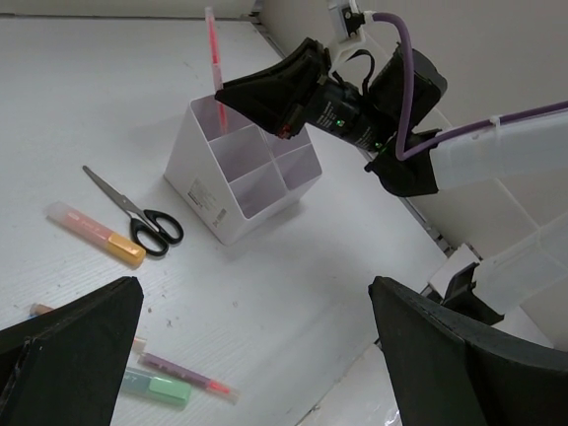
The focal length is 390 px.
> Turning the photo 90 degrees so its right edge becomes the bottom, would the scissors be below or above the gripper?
Above.
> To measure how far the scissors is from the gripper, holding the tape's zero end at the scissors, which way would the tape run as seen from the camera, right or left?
Right.
